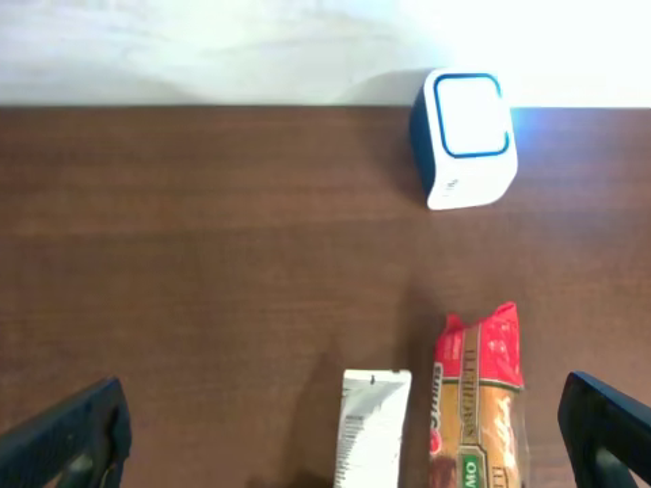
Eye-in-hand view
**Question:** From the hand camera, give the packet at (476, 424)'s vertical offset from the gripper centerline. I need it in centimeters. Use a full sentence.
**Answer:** For the arm to point straight at the packet at (476, 424), its up/down shift in the gripper's own frame is 20.5cm down.

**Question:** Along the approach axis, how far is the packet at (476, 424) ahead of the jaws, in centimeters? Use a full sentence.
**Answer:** The packet at (476, 424) lies ahead of the gripper tips, along the gripper axis, by 17.6cm.

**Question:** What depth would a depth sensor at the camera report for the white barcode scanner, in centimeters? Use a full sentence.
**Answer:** Relative to the camera, the white barcode scanner sits at a depth of 44.2cm.

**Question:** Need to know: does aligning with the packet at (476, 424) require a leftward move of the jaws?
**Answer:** No

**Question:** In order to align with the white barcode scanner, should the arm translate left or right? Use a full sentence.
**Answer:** With respect to the fingers, the white barcode scanner is located on the right.

